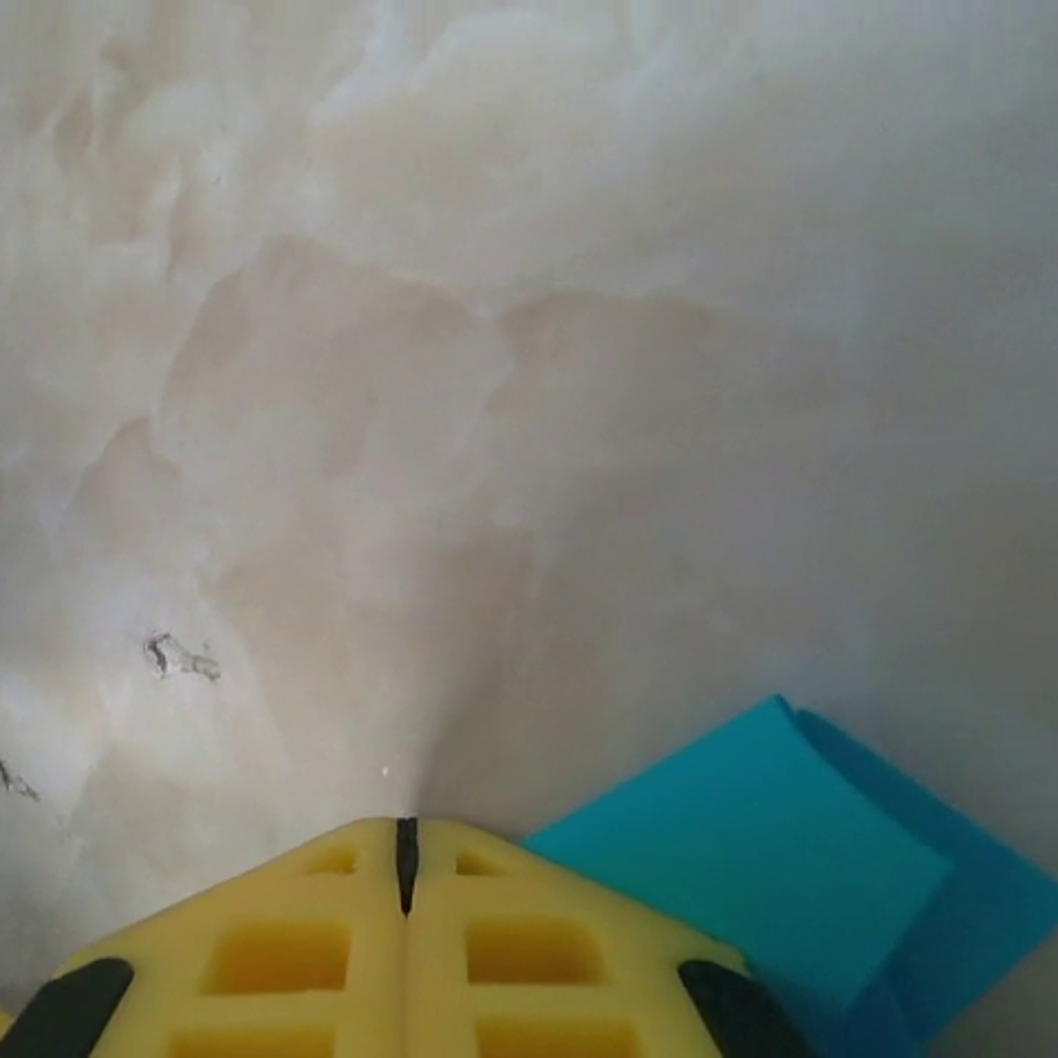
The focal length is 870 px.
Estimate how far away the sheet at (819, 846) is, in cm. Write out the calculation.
Actual span ≈ 1.8 cm
Edges: (745, 951), (882, 759)
Span in the image = √((882 − 745)² + (951 − 759)²) = 236 px
Depth = focal length × actual span ÷ span in the image = 870 × 1.8 ÷ 236 = 6.6 cm
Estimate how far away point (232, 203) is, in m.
0.095
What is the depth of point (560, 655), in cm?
8.1
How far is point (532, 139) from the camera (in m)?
0.074
